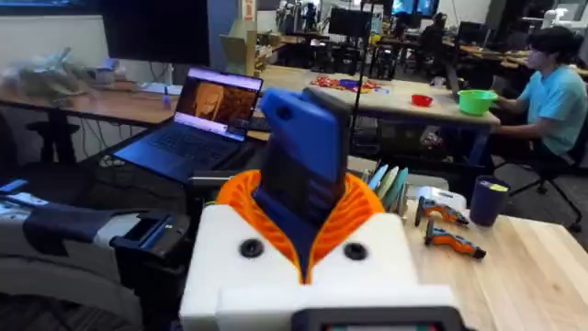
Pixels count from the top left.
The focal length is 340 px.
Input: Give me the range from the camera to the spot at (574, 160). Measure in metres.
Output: 2.21
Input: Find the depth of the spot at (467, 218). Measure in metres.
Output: 0.82
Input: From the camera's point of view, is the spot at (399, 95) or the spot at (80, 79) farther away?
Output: spot at (399, 95)
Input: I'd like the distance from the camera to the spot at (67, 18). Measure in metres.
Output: 2.14
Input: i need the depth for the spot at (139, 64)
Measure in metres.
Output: 2.28
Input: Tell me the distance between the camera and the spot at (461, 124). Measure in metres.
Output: 2.07
